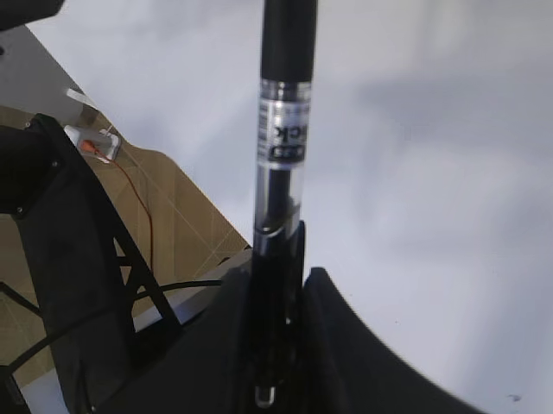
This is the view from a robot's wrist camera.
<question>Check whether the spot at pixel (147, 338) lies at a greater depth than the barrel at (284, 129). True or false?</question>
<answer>true</answer>
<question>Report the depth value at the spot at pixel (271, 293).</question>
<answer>10.3 centimetres</answer>
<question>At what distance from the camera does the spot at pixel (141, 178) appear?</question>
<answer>150.8 centimetres</answer>
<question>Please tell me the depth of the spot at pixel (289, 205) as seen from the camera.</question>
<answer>9.8 centimetres</answer>
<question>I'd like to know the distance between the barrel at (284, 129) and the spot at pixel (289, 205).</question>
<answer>1.8 centimetres</answer>
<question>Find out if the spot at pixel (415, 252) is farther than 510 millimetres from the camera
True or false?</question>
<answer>false</answer>
